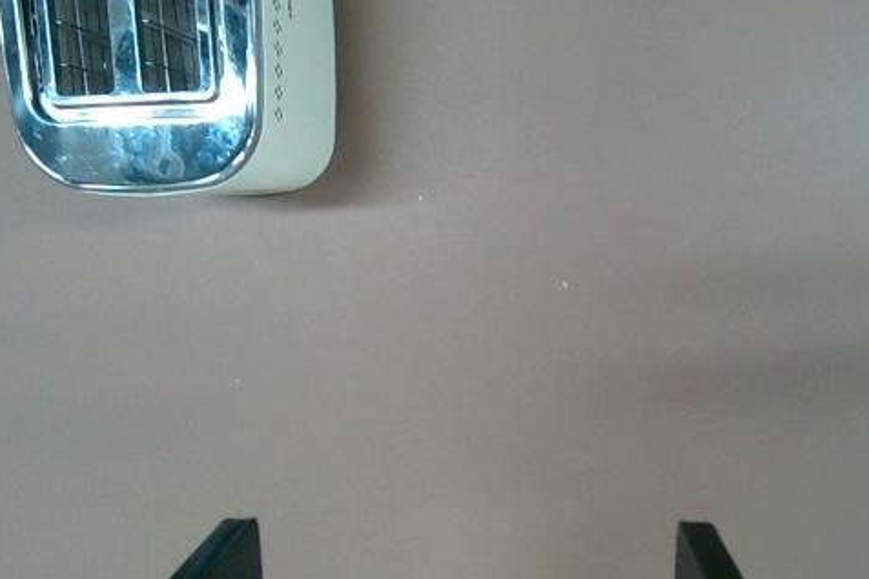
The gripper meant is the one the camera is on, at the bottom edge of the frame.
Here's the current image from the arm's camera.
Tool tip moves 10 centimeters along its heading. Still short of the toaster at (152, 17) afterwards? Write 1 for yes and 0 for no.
1
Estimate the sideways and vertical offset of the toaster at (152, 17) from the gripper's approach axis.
20.6 centimeters to the left / 20.7 centimeters up
